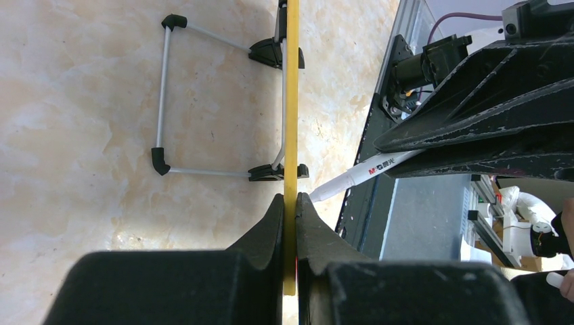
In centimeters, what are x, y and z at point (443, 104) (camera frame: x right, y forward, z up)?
(8.3, 15.9, 3.2)

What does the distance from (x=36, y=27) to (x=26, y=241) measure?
0.158 meters

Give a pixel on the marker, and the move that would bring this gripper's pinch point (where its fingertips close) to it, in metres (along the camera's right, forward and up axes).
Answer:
(366,170), offset (0.040, 0.008, 0.015)

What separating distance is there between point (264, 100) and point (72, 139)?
0.662 feet

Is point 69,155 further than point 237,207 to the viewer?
No

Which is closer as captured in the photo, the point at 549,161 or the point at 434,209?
the point at 549,161

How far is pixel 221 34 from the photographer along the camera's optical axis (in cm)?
32.8

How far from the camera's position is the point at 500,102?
0.138 meters

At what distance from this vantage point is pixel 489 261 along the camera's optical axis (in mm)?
807

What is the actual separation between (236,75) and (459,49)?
14.44 inches

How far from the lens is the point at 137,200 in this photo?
0.254 metres

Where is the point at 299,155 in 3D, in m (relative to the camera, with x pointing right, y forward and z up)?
(0.010, 0.396, 0.010)

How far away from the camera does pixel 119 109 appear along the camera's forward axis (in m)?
0.251

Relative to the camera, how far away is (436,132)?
13.9 cm

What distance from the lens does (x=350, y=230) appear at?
0.454 meters

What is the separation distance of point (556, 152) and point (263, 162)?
0.274 meters

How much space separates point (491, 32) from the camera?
0.441 m

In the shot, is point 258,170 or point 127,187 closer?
point 127,187
